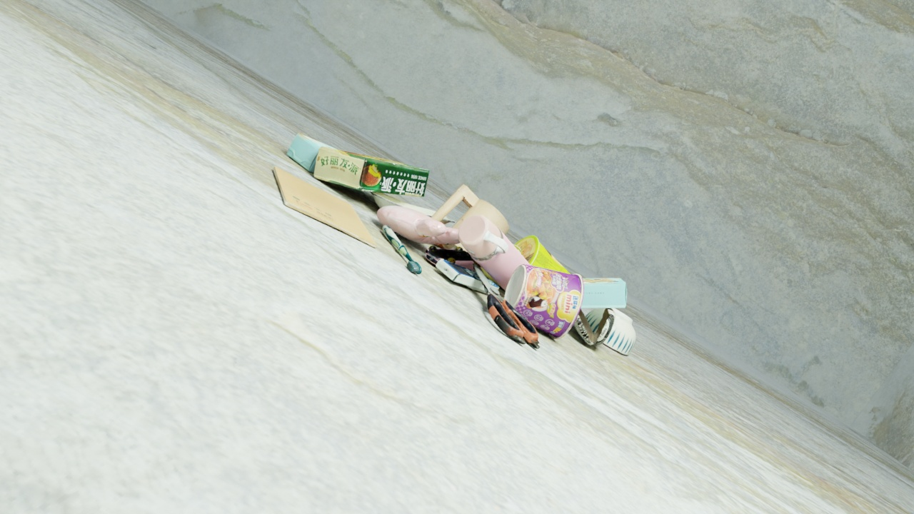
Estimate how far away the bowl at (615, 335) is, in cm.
134.7
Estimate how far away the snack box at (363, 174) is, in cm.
129.5
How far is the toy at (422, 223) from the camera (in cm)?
112.3
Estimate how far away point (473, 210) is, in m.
1.172
